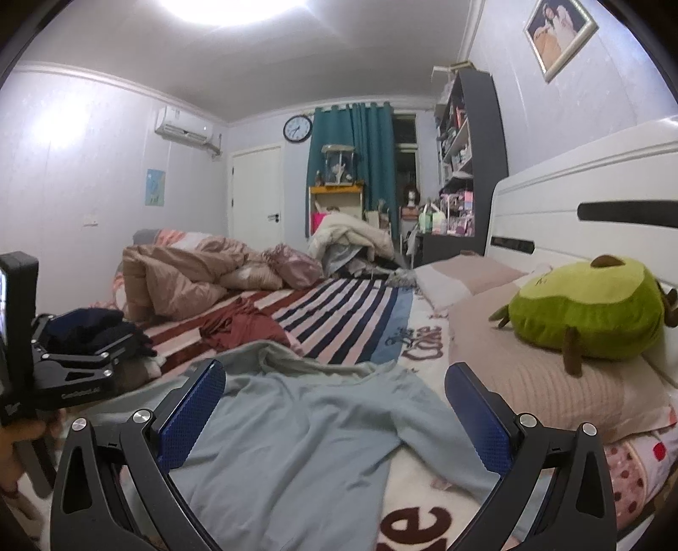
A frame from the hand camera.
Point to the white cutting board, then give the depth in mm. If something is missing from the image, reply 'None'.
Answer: None
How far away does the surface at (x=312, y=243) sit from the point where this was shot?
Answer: Roughly 2071 millimetres.
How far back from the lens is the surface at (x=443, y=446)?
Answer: Roughly 272 millimetres.
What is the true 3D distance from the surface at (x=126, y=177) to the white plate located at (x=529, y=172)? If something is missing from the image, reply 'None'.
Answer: None
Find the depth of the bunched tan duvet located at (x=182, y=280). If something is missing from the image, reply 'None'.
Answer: Roughly 855 millimetres.
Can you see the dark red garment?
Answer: Yes.
